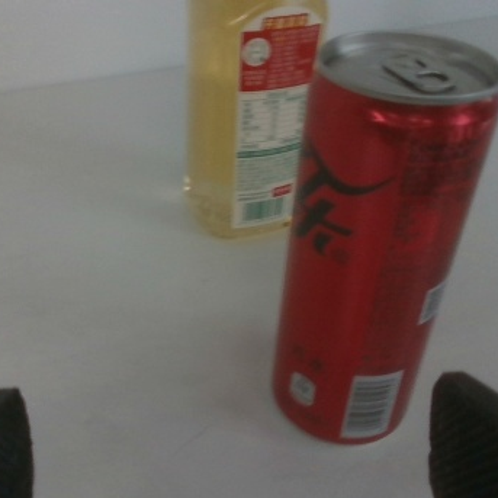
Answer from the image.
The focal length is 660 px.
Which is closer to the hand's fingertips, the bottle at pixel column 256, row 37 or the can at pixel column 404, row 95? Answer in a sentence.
Pretty sure it's the can.
